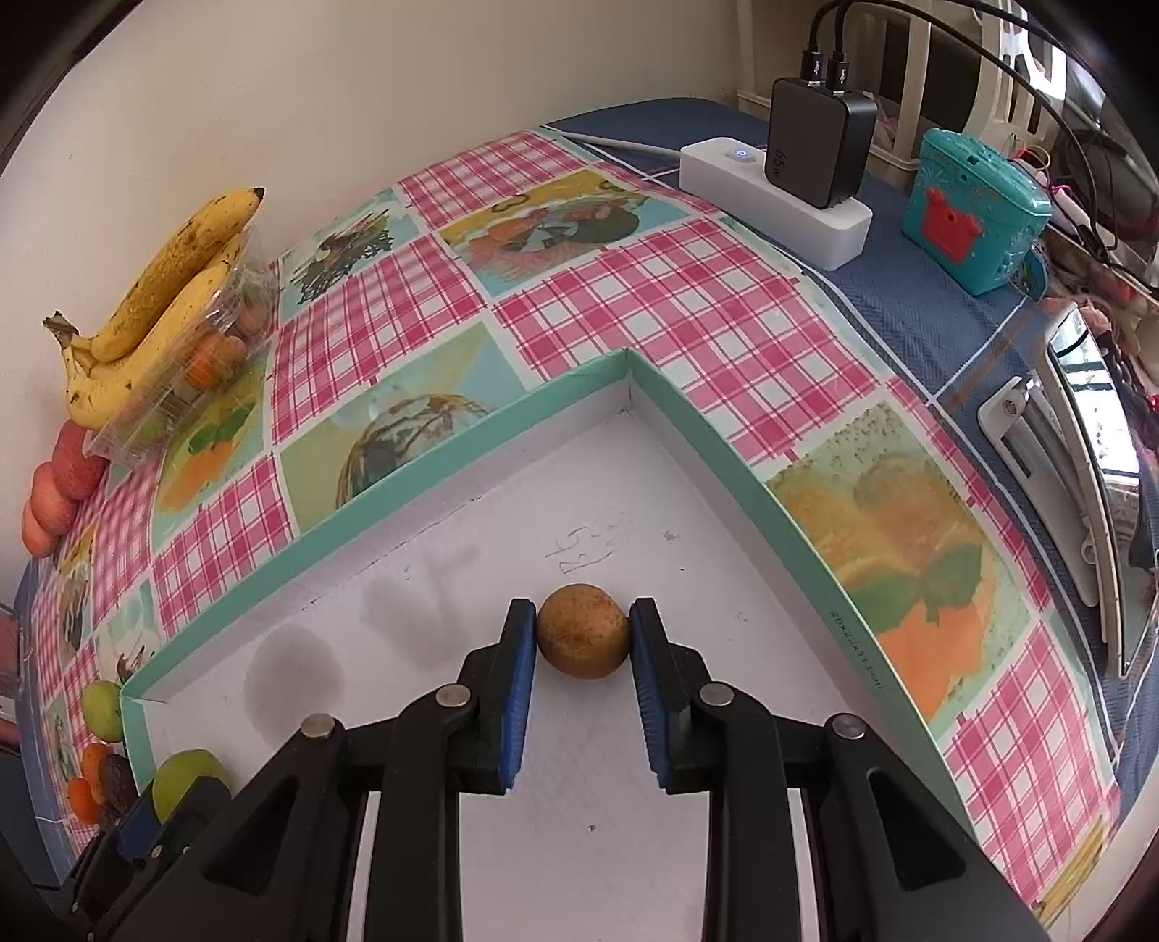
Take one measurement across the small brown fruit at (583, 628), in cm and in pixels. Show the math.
Physical size ≈ 2.6 cm
Endpoints: (583, 583), (583, 680)
Size in pixels = 680 − 583 = 97 px
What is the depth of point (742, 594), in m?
0.13
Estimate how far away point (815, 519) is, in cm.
13.5
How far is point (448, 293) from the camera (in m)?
0.19
